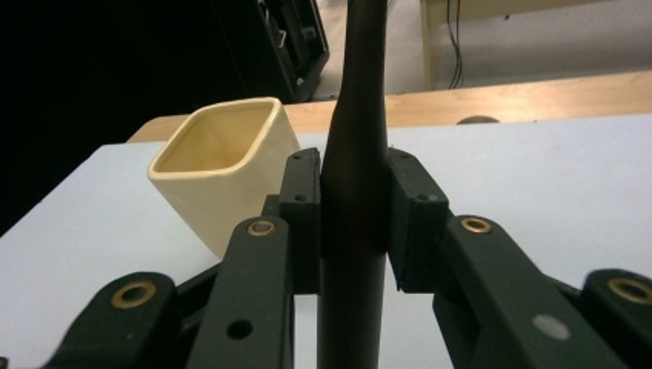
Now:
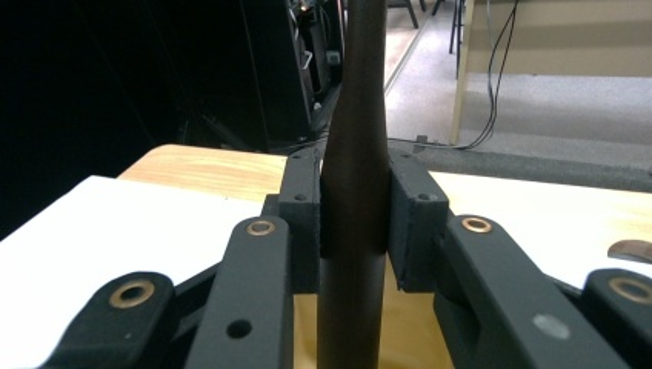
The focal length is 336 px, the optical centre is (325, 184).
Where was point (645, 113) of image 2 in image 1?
[611, 38]
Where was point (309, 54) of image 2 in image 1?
[283, 32]
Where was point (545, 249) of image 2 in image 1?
[404, 129]
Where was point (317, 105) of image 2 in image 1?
[300, 80]
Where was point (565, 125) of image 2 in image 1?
[535, 62]
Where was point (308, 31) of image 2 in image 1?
[279, 10]
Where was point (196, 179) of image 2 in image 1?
hidden
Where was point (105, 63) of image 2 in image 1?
[99, 69]
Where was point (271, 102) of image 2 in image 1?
[254, 83]
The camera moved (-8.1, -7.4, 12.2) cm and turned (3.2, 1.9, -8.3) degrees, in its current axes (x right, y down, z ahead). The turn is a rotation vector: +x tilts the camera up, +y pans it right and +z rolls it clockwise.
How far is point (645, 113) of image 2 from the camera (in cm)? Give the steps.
In image 1: (611, 38)
Lens distortion: small
Without the rotation = (611, 38) rotated by (-3.2, -1.9, 8.3) degrees = (603, 103)
Shift in x = 603 - 645 = -42 px
Pixels from centre = 603 - 325 = 278 px
Depth = (focal length * move right - pixels from centre * move ahead) / shift = (336 * (-8.1) - 278 * 12.2) / (-42) = (-2721.6 - 3391.6) / (-42) = -6113.2 / (-42) = 145.6 cm
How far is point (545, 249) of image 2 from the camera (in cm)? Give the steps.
In image 1: (404, 129)
Lens distortion: small
Without the rotation = (404, 129) rotated by (-3.2, -1.9, 8.3) degrees = (398, 159)
Shift in x = 398 - 545 = -147 px
Pixels from centre = 398 - 325 = 73 px
Depth = (focal length * move right - pixels from centre * move ahead) / shift = (336 * (-8.1) - 73 * 12.2) / (-147) = (-2721.6 - 890.6) / (-147) = -3612.2 / (-147) = 24.6 cm
